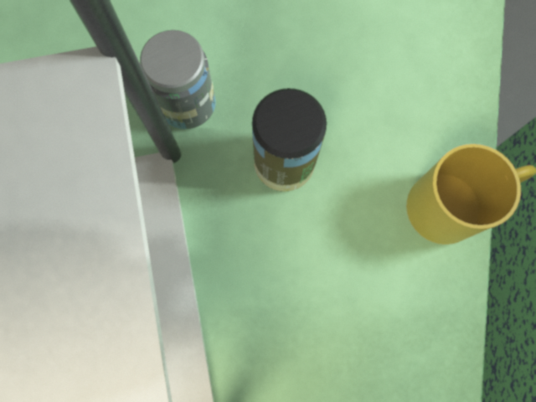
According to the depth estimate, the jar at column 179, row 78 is 491 millimeters from the camera.
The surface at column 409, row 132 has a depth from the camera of 593 millimeters.
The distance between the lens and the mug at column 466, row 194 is 573 millimeters.
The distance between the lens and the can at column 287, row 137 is 462 millimeters.
